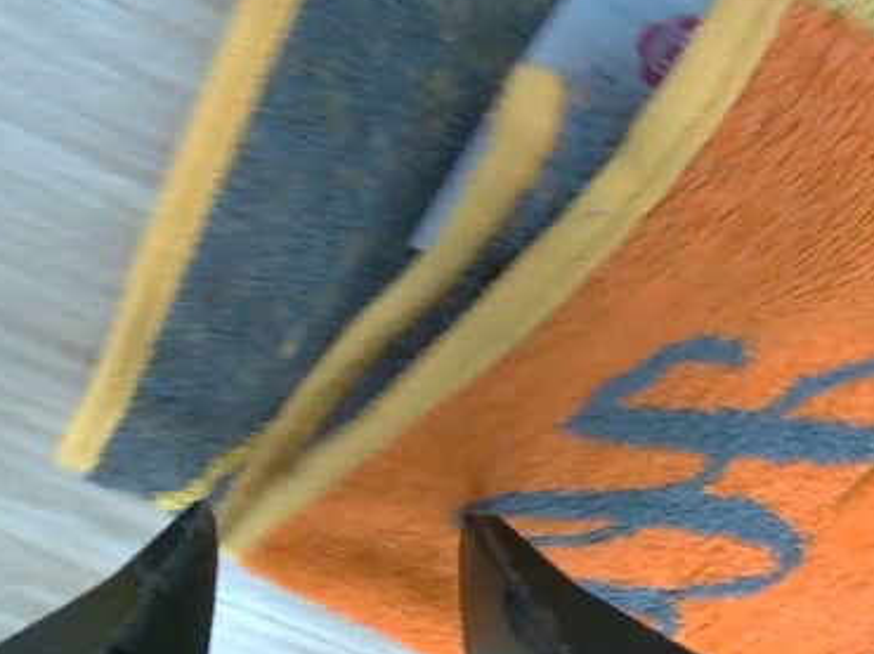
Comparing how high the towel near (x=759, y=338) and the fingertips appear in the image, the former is higher.
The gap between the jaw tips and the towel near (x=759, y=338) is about 6.9 centimetres.
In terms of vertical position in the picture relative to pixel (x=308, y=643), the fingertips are further up.
